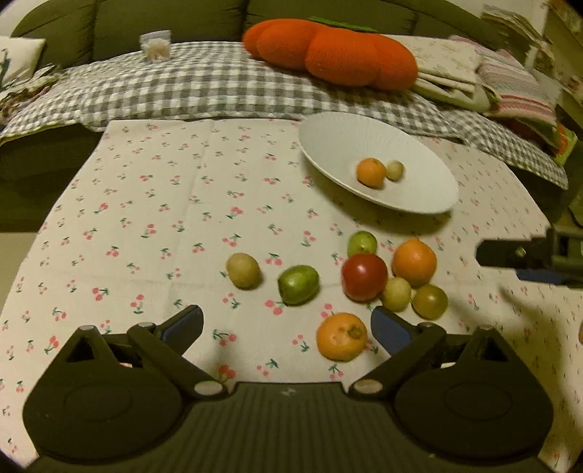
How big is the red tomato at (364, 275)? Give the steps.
Real size ≈ 3.7 cm
Edges: (364, 253), (364, 301)
Apparent size = 301 - 253 = 48 px
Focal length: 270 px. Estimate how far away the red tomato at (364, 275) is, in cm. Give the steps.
Distance = focal length · real size / apparent size = 270 · 3.7 / 48 = 20.8 cm
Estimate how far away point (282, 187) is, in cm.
29.6
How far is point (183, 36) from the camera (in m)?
0.64
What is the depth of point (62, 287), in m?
0.18
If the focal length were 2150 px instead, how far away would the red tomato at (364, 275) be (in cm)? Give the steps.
Distance = focal length · real size / apparent size = 2150 · 3.7 / 48 = 165.7 cm
